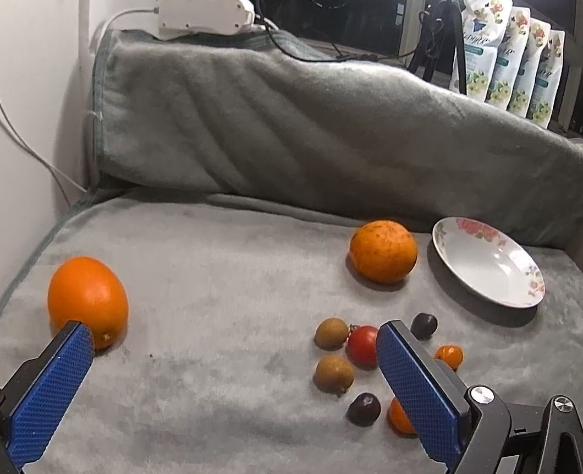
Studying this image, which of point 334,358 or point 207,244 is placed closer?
point 334,358

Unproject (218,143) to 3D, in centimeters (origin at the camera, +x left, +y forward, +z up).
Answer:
(8.5, 38.6, 11.2)

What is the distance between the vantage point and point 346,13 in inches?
37.77

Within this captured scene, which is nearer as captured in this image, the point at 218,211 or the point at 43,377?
the point at 43,377

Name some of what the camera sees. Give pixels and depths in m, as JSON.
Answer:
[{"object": "red tomato", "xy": [362, 344], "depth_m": 0.258}, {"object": "grey blanket", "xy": [219, 437], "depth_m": 0.189}, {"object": "big orange", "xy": [88, 300], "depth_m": 0.203}]

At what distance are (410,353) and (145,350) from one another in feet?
0.683

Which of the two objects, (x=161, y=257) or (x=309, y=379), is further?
(x=161, y=257)

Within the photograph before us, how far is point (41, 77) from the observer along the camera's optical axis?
9.76 inches

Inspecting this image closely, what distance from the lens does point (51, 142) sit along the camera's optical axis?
0.298 m

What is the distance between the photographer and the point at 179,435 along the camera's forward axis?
18.3 centimetres

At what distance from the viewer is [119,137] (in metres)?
0.337

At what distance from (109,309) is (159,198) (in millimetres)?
226

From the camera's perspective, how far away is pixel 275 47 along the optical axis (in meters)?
0.344

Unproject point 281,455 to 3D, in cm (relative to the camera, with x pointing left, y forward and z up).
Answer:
(0.1, 18.7, -14.1)

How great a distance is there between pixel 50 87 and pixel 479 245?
1.914ft

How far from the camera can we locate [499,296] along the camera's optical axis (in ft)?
1.180

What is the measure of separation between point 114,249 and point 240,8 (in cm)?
30.8

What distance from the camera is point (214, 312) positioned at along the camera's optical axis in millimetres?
282
